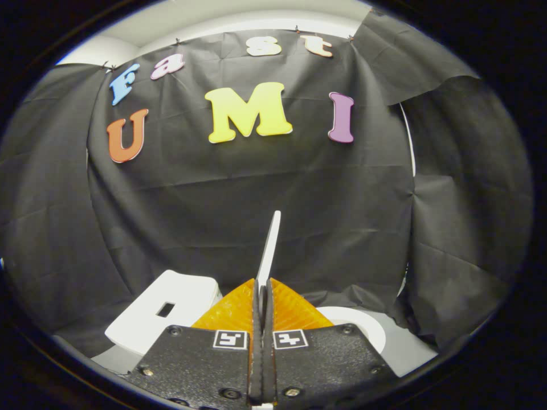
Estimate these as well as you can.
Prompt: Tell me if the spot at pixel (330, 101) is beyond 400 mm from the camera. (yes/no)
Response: yes

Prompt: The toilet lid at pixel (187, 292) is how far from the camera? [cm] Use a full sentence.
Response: Along the camera's viewing axis, the toilet lid at pixel (187, 292) is 38.2 cm out.

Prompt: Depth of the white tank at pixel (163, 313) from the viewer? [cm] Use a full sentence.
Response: Relative to the camera, the white tank at pixel (163, 313) sits at a depth of 29.7 cm.

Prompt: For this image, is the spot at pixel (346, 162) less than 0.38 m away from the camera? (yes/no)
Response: no

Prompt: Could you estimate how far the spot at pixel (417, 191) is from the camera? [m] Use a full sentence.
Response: Seen from the camera, the spot at pixel (417, 191) lies at a depth of 0.753 m.

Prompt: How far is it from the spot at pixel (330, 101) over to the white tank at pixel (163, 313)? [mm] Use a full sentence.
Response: Measured point to point, the spot at pixel (330, 101) and the white tank at pixel (163, 313) are 1151 mm apart.

